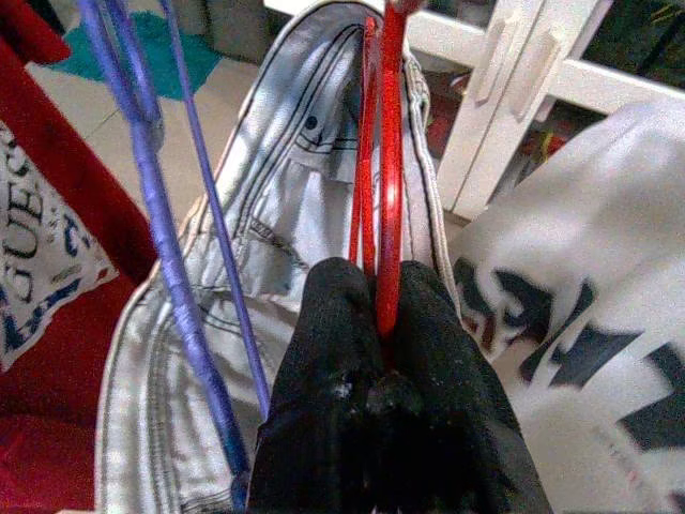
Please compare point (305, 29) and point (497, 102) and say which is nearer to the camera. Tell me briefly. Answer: Should be point (305, 29).
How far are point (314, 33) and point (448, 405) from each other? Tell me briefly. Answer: Looks like 0.161m.
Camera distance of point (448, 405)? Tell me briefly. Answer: Looks like 0.060m.
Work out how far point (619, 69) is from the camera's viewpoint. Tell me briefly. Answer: Maybe 0.638m.
